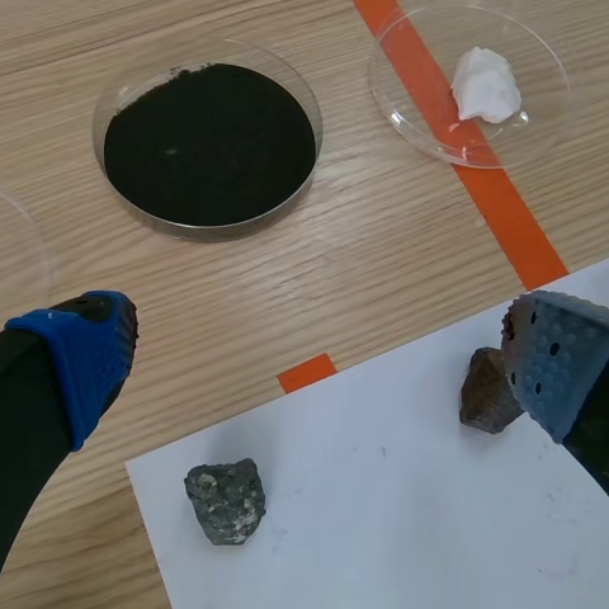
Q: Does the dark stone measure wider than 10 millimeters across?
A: yes
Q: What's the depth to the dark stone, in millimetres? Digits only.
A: 140
